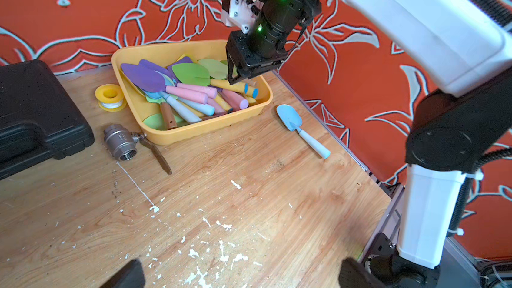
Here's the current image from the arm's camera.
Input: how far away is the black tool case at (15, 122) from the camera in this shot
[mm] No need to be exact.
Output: Approx. 331 mm.
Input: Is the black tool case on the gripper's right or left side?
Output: Left.
